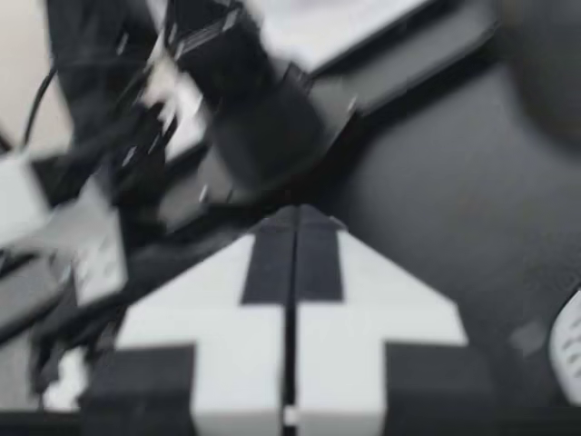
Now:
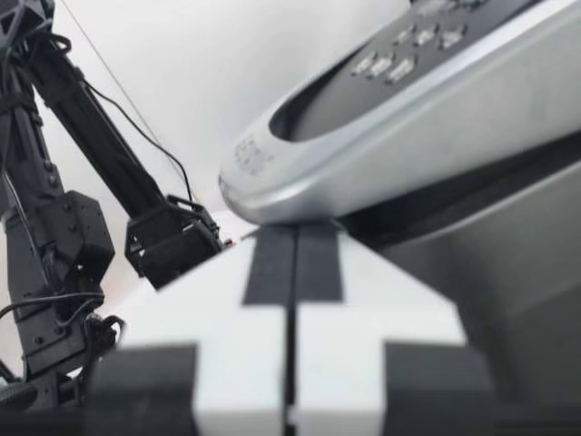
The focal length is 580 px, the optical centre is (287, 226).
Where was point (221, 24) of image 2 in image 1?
out of view
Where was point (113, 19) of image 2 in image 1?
out of view
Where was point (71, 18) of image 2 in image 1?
out of view
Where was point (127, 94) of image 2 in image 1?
out of view
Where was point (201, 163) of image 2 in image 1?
out of view
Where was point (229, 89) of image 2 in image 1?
out of view
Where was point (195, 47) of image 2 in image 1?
out of view
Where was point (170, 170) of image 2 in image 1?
out of view
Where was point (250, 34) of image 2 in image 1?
out of view
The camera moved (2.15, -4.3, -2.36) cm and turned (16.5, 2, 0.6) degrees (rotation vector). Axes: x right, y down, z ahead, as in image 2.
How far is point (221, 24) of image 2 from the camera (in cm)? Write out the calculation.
Same point in image 1: out of view, so can't triangulate
Depth by eye ≈ 76.7 cm
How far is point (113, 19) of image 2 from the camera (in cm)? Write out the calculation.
Same point in image 1: out of view, so can't triangulate
Depth by eye ≈ 78.7 cm
